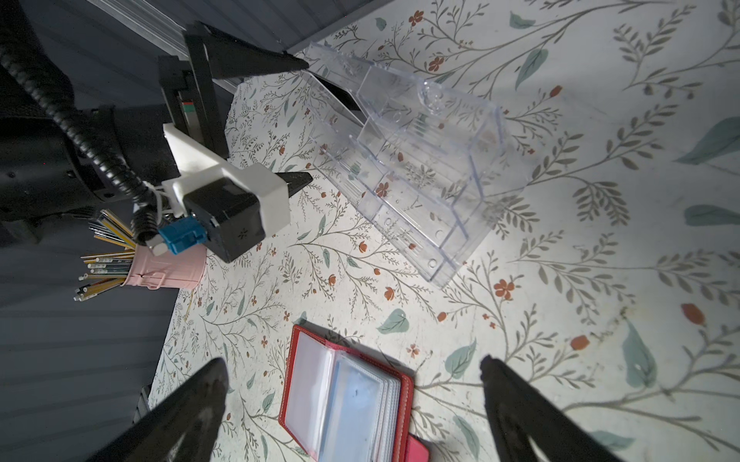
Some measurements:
* **sideways alignment to the red card holder located at [407, 382]:** right by 1.5 in
* **Cam view up-or-down from the gripper axis for the red card holder located at [407, 382]:** down
